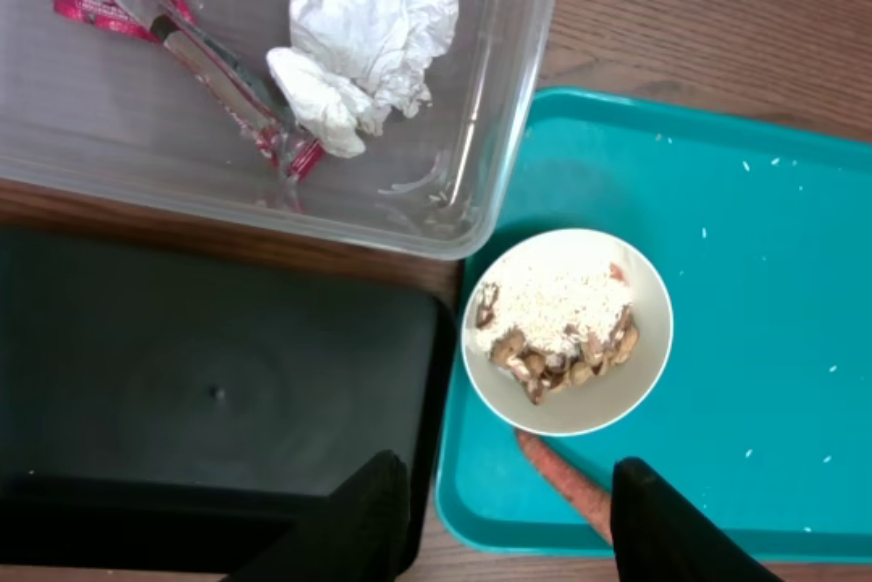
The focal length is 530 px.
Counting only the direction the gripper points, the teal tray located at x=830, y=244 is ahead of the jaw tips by 261 mm.
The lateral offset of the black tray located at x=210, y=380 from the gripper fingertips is 179 mm left.
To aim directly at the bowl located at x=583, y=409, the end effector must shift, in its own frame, down.
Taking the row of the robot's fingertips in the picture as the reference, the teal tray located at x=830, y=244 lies above it.
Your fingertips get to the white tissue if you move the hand 68 mm left, 70 mm up and 206 mm forward.
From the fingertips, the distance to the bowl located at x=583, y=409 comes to 229 mm.
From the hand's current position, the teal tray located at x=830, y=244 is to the right.
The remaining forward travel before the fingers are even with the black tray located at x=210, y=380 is 184 mm.
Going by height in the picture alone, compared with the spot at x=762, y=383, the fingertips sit lower.
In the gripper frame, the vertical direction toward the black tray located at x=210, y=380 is down.
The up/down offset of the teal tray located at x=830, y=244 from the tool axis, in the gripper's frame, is 54 mm down.
